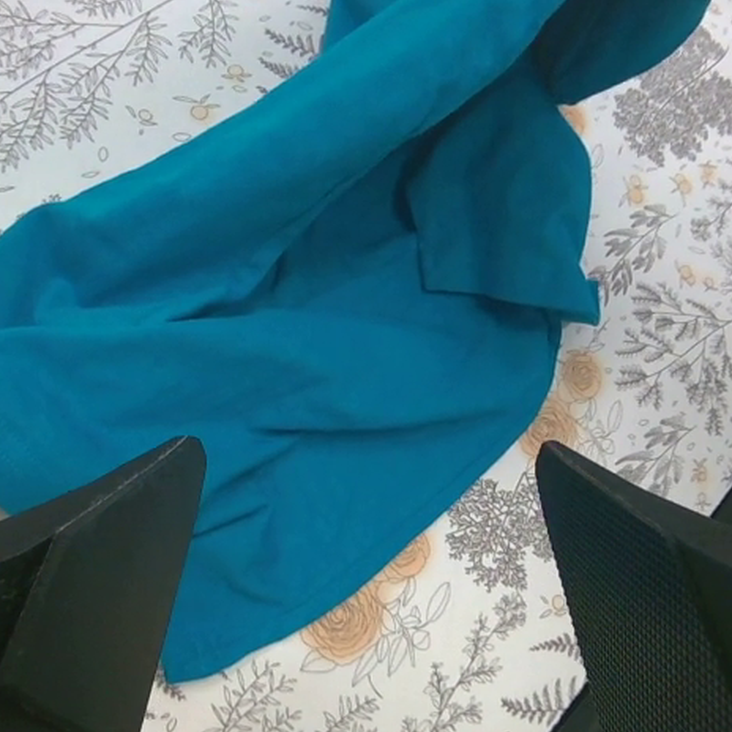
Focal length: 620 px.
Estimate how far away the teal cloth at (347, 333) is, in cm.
28.1
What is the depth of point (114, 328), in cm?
22.9
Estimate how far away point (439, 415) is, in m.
0.30
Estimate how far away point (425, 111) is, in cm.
21.9
